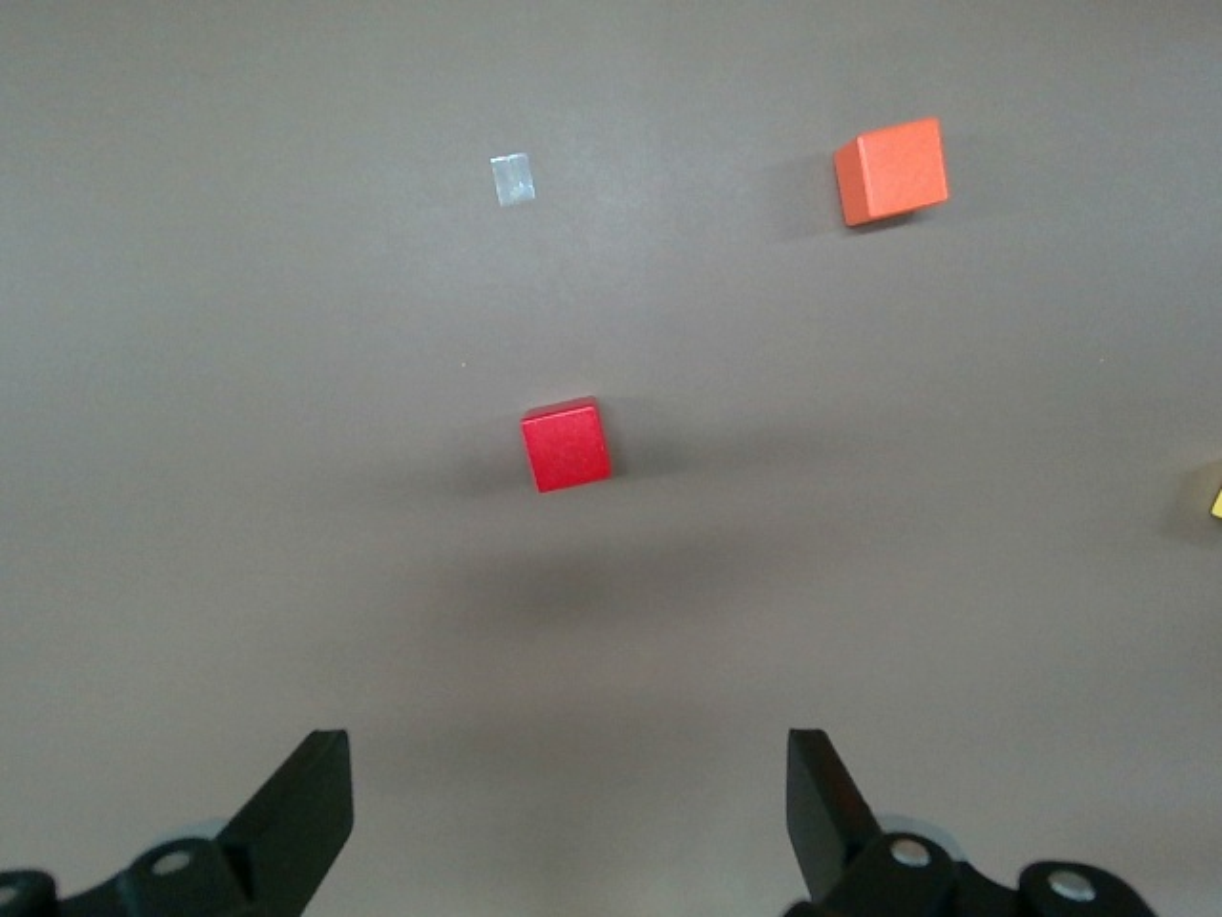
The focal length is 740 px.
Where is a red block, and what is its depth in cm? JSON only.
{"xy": [568, 446], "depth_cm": 47.7}
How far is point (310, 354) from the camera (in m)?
0.506
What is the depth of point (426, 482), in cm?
52.8
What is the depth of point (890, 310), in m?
0.510
